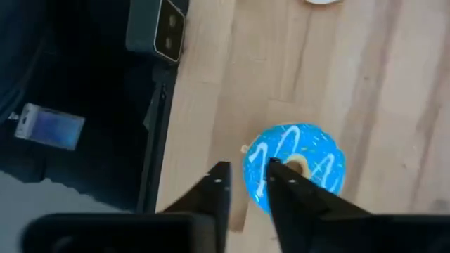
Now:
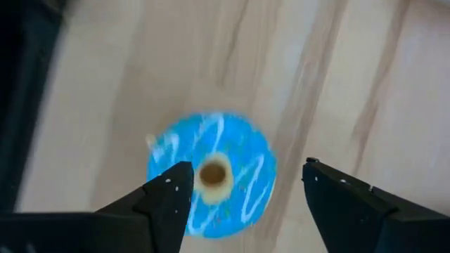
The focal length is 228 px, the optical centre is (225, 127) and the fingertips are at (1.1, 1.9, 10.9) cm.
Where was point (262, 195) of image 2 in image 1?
[335, 185]
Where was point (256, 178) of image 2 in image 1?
[328, 172]
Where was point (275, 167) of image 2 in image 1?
[344, 163]
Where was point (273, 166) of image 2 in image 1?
[343, 162]
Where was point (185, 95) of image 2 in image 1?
[264, 112]
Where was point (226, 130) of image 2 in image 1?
[302, 136]
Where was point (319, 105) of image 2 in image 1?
[380, 108]
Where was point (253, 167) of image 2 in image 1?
[325, 163]
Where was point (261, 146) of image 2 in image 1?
[330, 147]
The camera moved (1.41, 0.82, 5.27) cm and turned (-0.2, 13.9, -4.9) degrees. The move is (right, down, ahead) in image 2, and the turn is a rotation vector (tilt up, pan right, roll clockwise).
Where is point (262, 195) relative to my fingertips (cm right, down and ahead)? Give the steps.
In image 1: (335, 185)
Lens distortion: small
Corrected for the turn = (335, 185) rotated by (0.2, -13.9, 4.9) degrees = (268, 186)
Shift in y = 186 - 195 = -9 px, too small to triangulate
Depth: about 14.0 cm
Right of the camera = (x - centre x) * depth / focal length = (262 - 225) * 14.0 / 228 = 2.3 cm
Down from the camera = (y - centre y) * depth / focal length = (195 - 127) * 14.0 / 228 = 4.2 cm
From the fingertips = (right, down, depth) - fingertips = (2.3, 4.2, 14.0) - (1.1, 1.9, 10.9) = (1.2, 2.3, 3.1) cm
Between the fingers? no
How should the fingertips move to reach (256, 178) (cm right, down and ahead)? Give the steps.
In image 1: (328, 172)
Lens distortion: small
Corrected for the turn = (328, 172) rotated by (0.2, -13.9, 4.9) degrees = (263, 174)
Shift in x = 263 - 256 = 7 px, too small to triangulate
Depth: about 13.9 cm
Right of the camera = (x - centre x) * depth / focal length = (256 - 225) * 13.9 / 228 = 1.9 cm
Down from the camera = (y - centre y) * depth / focal length = (178 - 127) * 13.9 / 228 = 3.1 cm
From the fingertips = (right, down, depth) - fingertips = (1.9, 3.1, 13.9) - (1.1, 1.9, 10.9) = (0.8, 1.2, 3.0) cm
Between the fingers? no
